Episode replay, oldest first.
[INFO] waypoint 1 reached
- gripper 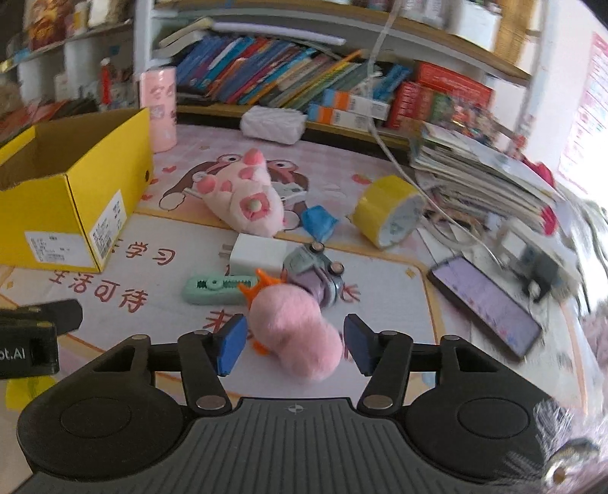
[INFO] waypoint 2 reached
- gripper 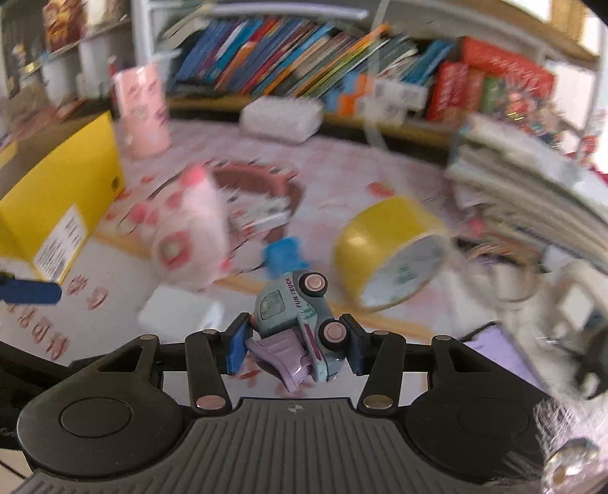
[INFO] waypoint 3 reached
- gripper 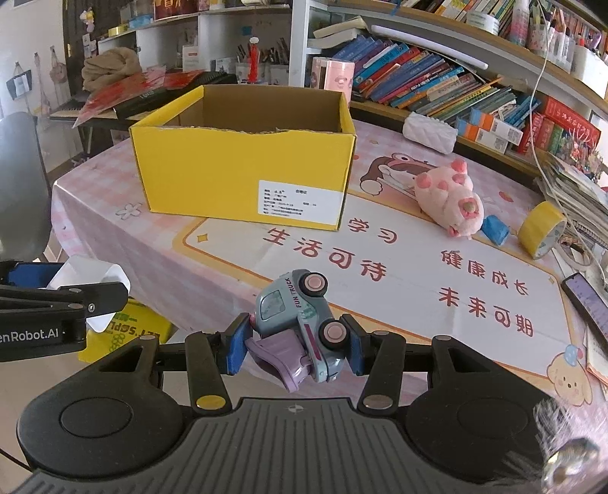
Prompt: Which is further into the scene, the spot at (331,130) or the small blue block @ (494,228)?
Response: The spot at (331,130).

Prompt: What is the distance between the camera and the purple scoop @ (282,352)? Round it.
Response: About 12 cm.

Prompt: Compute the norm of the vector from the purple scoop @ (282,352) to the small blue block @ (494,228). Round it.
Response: About 37 cm.

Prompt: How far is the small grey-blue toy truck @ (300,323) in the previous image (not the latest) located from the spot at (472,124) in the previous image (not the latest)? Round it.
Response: About 30 cm.

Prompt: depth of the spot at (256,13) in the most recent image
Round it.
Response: About 75 cm.

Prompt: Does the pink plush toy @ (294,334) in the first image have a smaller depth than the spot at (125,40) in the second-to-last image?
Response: Yes.

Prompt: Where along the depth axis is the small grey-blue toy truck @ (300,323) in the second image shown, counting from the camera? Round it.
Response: About 12 cm.

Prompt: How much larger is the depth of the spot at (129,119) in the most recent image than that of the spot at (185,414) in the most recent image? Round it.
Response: About 55 cm.

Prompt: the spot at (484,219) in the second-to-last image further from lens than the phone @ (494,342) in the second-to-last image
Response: Yes.

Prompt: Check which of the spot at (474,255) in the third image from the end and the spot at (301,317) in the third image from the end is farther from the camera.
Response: The spot at (474,255) in the third image from the end.

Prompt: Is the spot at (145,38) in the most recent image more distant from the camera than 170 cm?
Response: No.

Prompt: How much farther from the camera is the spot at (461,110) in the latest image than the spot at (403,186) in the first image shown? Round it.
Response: 26 cm.

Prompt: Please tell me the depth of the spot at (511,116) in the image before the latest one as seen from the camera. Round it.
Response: About 34 cm.

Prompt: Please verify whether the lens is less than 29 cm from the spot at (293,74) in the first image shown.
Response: No.

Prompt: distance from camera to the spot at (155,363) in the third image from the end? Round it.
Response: About 8 cm.

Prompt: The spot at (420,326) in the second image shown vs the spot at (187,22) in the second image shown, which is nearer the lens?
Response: The spot at (420,326) in the second image shown.

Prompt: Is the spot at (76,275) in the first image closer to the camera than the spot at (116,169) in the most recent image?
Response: Yes.

